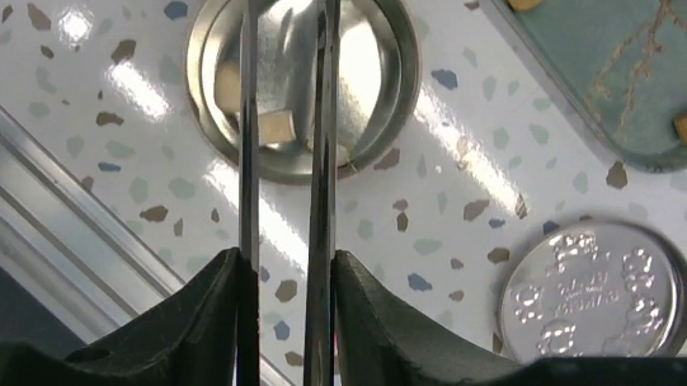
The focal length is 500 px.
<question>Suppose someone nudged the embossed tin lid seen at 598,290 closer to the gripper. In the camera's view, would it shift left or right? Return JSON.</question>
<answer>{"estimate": "left"}</answer>
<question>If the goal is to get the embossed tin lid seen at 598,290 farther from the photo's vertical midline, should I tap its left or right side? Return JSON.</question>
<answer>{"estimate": "left"}</answer>
